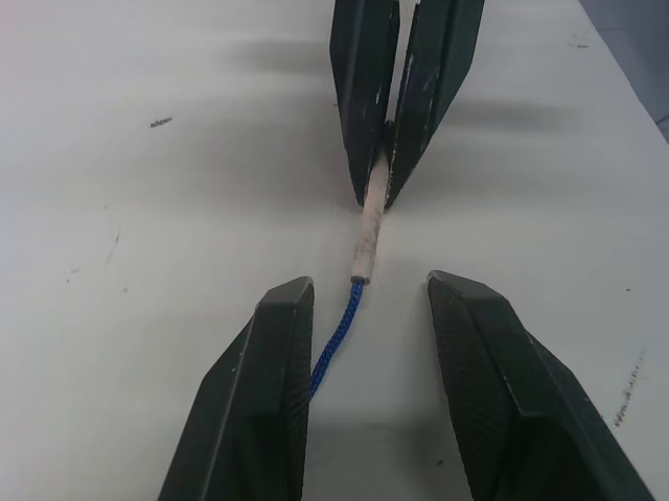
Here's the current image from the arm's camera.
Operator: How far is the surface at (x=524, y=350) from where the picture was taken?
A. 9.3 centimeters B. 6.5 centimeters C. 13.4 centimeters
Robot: B
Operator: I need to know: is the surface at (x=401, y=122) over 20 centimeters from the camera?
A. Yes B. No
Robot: B
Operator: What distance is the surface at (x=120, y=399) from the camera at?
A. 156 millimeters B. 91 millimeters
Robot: B
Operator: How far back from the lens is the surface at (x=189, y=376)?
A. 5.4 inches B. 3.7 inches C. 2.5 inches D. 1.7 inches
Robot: B
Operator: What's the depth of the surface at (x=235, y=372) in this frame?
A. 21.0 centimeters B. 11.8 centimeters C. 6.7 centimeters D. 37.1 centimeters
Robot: C
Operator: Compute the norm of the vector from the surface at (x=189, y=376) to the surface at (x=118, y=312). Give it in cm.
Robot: 2.7 centimeters
